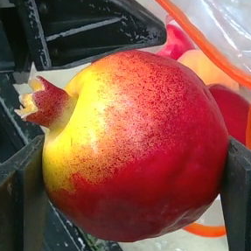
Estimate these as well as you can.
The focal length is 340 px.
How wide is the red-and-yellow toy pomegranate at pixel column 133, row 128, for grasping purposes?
Approximately 0.064 meters.

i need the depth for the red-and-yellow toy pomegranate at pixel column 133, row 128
The red-and-yellow toy pomegranate at pixel column 133, row 128 sits about 0.106 meters away.

